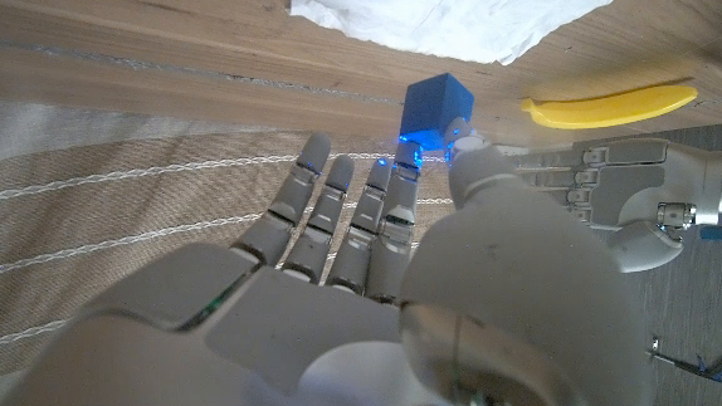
Q: The tissue at (x=449, y=13) closer than the yellow toy banana at (x=606, y=104)?
[a] Yes
[b] No
A: a
Q: In this picture, how far from the camera is the spot at (x=545, y=32)?
[a] 34.6 cm
[b] 85.6 cm
[c] 54.4 cm
[d] 22.0 cm
A: d
Q: depth from camera for the spot at (x=385, y=14)
[a] 8.9 cm
[b] 2.0 cm
[c] 19.0 cm
[d] 4.2 cm
A: c
Q: Find which of the spot at (x=179, y=156) and the spot at (x=302, y=82) lies farther from the camera.
[a] the spot at (x=179, y=156)
[b] the spot at (x=302, y=82)
A: a
Q: Based on this photo, what's the distance between the tissue at (x=449, y=13) and the yellow toy banana at (x=606, y=104)?
[a] 55.7 cm
[b] 31.2 cm
[c] 17.5 cm
A: b
